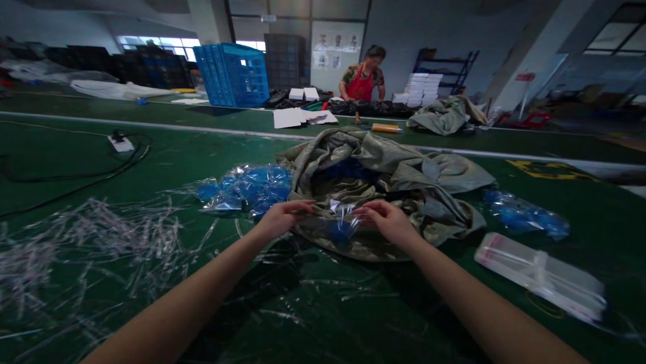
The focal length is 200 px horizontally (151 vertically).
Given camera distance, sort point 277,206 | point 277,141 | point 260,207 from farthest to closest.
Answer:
point 277,141 → point 260,207 → point 277,206

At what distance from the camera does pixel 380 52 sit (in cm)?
179.3

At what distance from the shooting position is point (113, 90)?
1604 mm

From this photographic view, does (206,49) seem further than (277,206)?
Yes

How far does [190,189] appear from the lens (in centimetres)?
58.6

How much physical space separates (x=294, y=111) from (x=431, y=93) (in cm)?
146.0

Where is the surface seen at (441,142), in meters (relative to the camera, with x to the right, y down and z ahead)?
(0.834, -0.372, 1.349)

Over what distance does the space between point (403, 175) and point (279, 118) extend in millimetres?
1058

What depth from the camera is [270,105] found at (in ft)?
5.543

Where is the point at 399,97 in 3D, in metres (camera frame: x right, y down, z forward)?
(0.795, -1.158, 1.951)

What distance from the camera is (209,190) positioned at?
572 mm

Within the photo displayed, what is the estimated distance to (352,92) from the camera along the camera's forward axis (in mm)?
2153

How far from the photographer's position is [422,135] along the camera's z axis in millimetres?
1280

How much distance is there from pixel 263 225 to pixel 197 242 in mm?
197

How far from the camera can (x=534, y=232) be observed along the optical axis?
505 millimetres

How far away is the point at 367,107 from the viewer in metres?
1.650

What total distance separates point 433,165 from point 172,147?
3.371 ft

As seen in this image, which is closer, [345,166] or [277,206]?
[277,206]

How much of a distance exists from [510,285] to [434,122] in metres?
1.165

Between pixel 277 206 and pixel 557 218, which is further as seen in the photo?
pixel 557 218

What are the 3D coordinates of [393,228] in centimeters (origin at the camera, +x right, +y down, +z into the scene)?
(12.8, 10.9, 36.6)

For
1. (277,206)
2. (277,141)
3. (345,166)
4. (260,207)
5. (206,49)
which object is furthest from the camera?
(206,49)

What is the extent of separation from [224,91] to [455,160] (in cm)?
168.2
